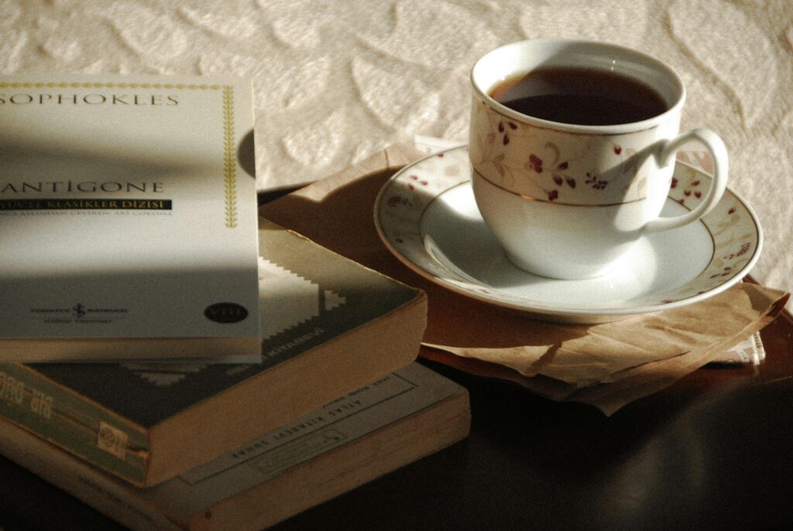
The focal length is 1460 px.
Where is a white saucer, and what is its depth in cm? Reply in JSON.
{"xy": [489, 276], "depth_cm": 58.2}
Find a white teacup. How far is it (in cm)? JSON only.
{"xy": [578, 163], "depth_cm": 54.4}
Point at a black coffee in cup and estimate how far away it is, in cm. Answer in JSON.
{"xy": [579, 97], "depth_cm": 58.2}
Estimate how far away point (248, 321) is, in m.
0.469
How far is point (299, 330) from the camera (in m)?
0.486
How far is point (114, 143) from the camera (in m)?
0.541
